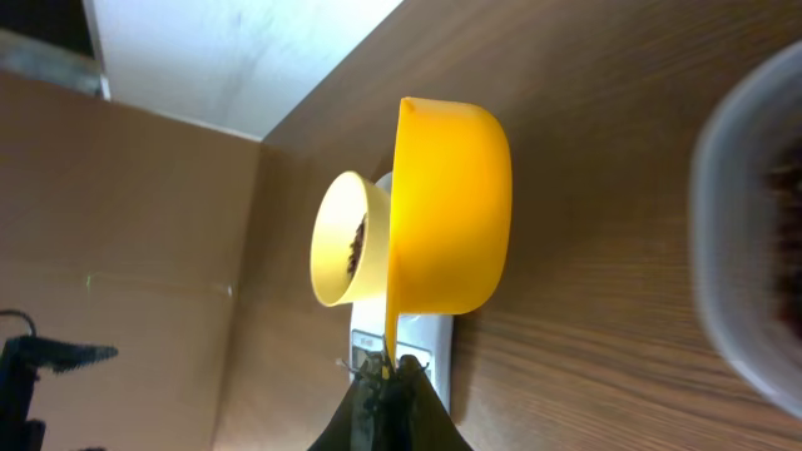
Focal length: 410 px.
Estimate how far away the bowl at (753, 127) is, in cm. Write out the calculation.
True span ~ 9.3 cm
Opposite edges: (745, 79), (745, 377)
Span in pixels = 377 - 79 = 298 px
Depth = focal length * true span / span in pixels = 410 * 9.3 / 298 = 12.8 cm
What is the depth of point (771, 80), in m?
0.126
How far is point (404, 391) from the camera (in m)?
0.075
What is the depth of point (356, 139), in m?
0.583
